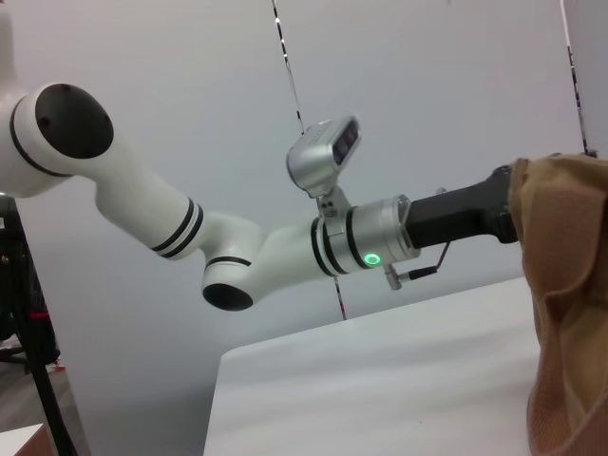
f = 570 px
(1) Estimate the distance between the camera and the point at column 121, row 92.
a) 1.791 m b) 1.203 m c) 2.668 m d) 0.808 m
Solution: d)
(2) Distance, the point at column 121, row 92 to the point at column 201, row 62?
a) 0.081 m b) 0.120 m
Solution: b)
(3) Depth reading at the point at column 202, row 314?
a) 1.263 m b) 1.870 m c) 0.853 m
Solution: c)
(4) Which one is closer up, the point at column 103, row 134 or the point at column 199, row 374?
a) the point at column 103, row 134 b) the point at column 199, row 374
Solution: a)
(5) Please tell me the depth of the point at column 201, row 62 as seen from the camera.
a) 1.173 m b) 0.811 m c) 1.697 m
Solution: b)
